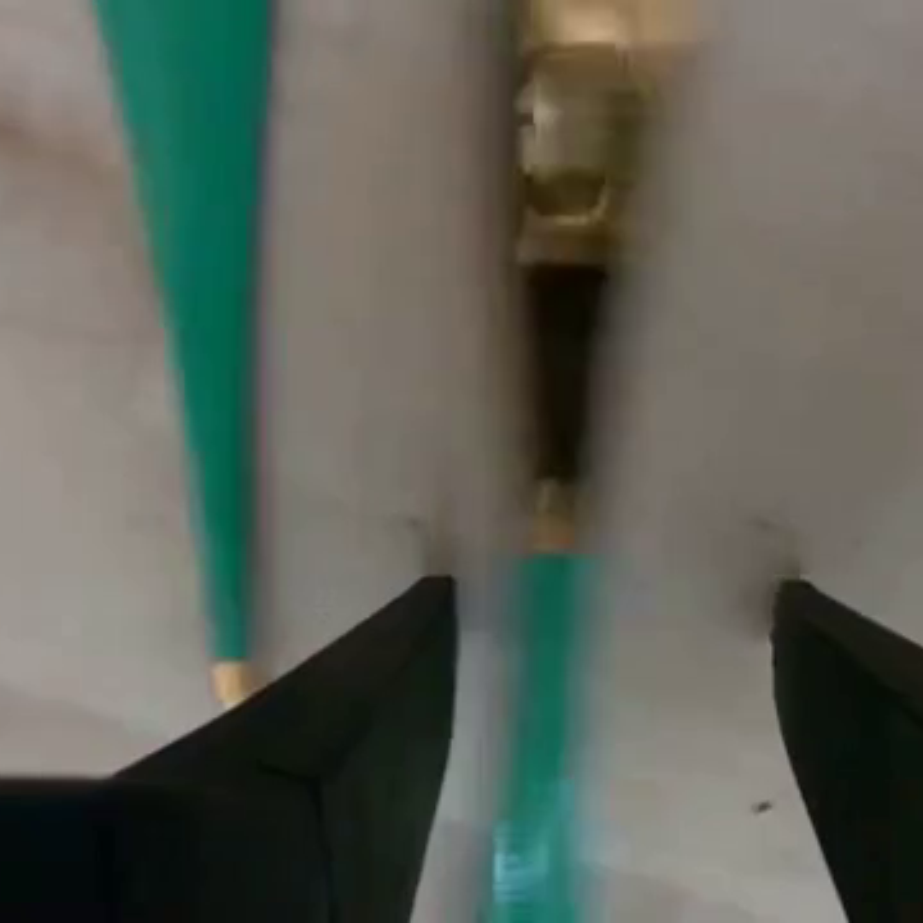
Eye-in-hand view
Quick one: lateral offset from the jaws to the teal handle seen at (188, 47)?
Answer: 0.045 meters to the left
